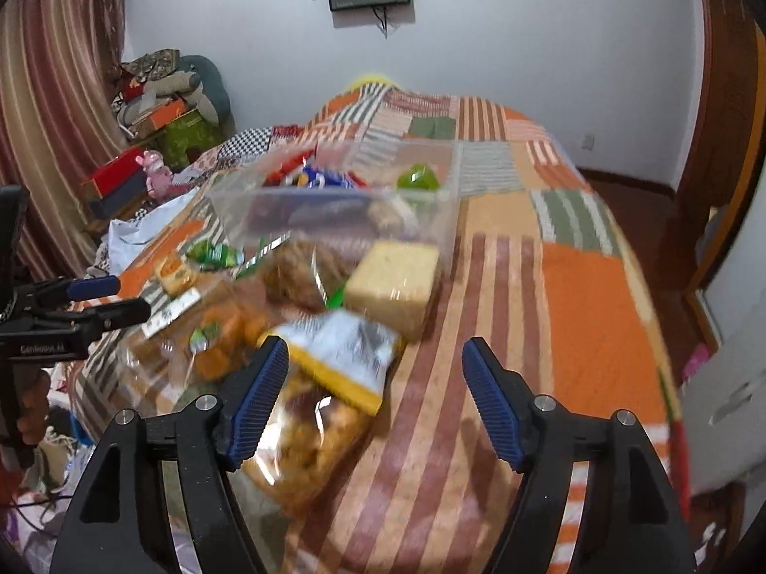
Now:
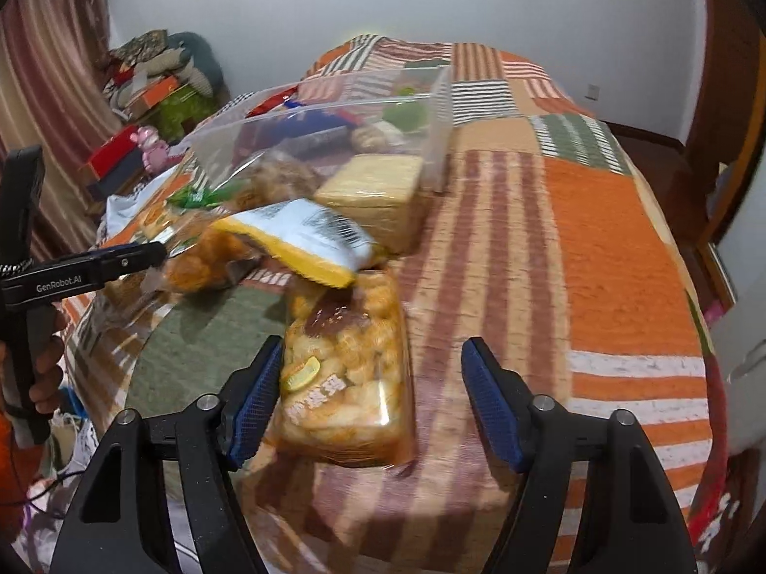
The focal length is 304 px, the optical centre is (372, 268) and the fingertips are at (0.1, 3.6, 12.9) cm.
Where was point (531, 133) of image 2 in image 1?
[532, 214]
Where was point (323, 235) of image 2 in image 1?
[360, 360]
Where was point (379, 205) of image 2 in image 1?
[401, 304]
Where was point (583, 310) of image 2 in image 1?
[567, 397]
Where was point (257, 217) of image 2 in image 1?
[301, 336]
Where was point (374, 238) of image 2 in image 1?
[394, 334]
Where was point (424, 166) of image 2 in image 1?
[439, 259]
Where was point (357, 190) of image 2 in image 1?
[381, 286]
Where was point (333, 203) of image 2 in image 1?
[362, 308]
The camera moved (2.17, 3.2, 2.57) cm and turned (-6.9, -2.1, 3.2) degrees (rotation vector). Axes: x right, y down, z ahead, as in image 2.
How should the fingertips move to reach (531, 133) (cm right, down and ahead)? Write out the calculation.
In image 1: (532, 214)
Lens distortion: too large to triangulate
Estimated depth ≈ 24.6 cm
Right of the camera ≈ 15.4 cm
Down from the camera ≈ -13.1 cm
From the fingertips = (right, down, depth) - fingertips = (15.4, -13.1, 24.6) - (0.1, 3.6, 12.9) = (15.3, -16.7, 11.7) cm
If I closed now, would that point be between the fingertips? no
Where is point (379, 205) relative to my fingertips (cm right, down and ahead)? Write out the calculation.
In image 1: (401, 304)
Lens distortion: small
Without the rotation = (401, 304) rotated by (6.9, 2.1, -3.2) degrees = (413, 265)
Shift in y = 265 - 205 = 60 px
Pixels from centre = 265 - 268 = -3 px
Depth = (focal length · move down - pixels from centre · move ahead) / shift = (304 · 3.2 - (-3) · 2.57) / 60 = (972.8 - (-7.71)) / 60 = 980.51 / 60 = 16.3 cm
Right of the camera = (x - centre x) · depth / focal length = (379 - 372) · 16.3 / 304 = 0.4 cm
Down from the camera = (y - centre y) · depth / focal length = (205 - 268) · 16.3 / 304 = -3.4 cm
From the fingertips = (right, down, depth) - fingertips = (0.4, -3.4, 16.3) - (0.1, 3.6, 12.9) = (0.3, -7.0, 3.4) cm
If I closed now, would that point be between the fingertips? no
